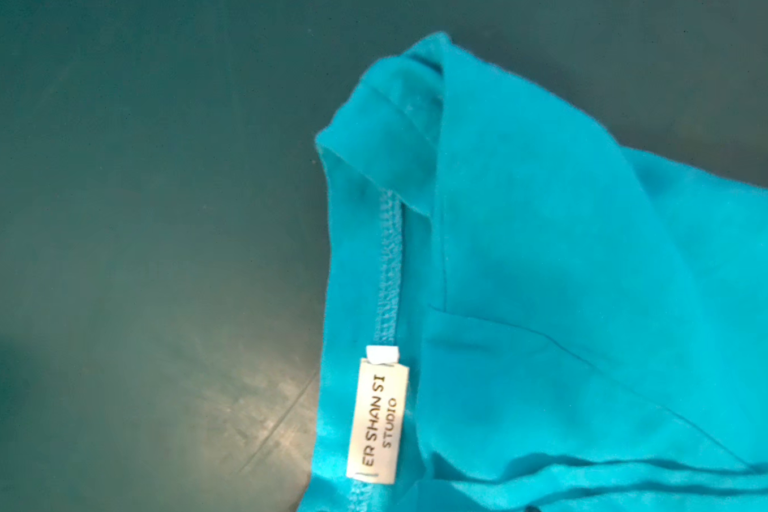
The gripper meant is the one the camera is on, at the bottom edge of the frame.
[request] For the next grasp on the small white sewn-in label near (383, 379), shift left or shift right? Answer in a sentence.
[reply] The small white sewn-in label near (383, 379) is positioned to the gripper's left.
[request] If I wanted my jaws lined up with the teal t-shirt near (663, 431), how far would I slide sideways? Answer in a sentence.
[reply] Measured left/right from the fingertips, the teal t-shirt sits 7.4 centimeters to the right.
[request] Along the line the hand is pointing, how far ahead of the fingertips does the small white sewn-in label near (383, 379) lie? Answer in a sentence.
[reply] Only counting the approach direction, the small white sewn-in label near (383, 379) is forward of the fingertip plane by 3.7 centimeters.
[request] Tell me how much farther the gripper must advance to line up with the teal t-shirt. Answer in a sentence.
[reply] In the gripper's forward direction, the gap from the tips to the teal t-shirt measures 2.4 centimeters.
